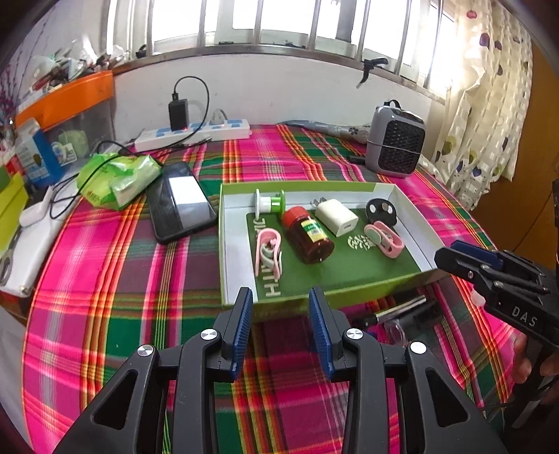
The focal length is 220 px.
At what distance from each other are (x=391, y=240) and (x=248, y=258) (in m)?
0.155

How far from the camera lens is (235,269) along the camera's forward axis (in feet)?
0.634

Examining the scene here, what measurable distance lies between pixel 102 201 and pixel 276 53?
1.629ft

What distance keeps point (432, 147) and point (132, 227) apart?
905 mm

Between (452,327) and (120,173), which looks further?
(120,173)

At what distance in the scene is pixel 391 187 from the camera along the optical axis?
0.275 m

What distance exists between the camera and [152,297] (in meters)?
0.165

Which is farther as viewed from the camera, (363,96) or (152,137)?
(363,96)

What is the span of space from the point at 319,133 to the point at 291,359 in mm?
508

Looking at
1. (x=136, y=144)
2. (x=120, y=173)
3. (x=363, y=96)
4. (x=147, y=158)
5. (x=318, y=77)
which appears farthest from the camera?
(x=363, y=96)

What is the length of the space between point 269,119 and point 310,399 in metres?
0.583

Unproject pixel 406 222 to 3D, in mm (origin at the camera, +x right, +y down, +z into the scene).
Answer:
(175, -21, 259)

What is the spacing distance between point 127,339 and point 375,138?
1.421 ft

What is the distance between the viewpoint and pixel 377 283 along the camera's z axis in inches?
6.11

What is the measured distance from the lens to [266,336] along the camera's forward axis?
0.155m

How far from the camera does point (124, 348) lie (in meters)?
0.127

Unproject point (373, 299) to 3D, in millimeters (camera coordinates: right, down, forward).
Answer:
(87, 57, 179)

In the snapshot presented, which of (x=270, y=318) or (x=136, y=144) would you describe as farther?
(x=136, y=144)

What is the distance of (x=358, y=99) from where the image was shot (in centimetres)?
49.0

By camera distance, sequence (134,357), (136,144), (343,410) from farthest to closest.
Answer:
(136,144), (343,410), (134,357)

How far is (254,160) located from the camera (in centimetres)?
33.5

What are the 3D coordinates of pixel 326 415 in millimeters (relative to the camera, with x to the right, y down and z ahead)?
(35, 127, 113)

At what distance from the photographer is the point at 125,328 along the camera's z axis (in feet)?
0.455
